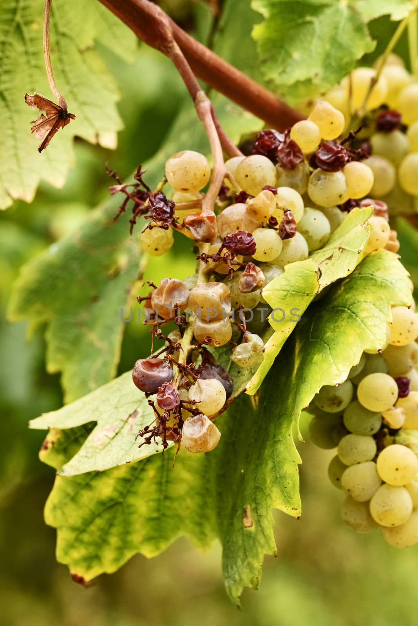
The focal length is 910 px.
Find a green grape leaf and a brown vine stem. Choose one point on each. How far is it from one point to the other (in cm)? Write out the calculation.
Green grape leaf: at (238, 456), depth ≈ 33.5 cm
Brown vine stem: at (201, 114), depth ≈ 30.4 cm
Gap across the image ≈ 12.0 cm
Depth gap = 33.5 - 30.4 = 3.1 cm
Straight-line distance = √(gap across the image² + depth gap²) = √(12.0² + 3.1²) = 12.4 cm
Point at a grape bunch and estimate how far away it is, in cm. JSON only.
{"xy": [237, 258], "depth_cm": 27.3}
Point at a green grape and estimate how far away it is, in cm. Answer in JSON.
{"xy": [391, 506], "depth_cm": 31.0}
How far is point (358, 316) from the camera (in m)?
0.285
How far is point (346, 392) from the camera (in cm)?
31.2
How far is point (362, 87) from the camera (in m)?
0.392
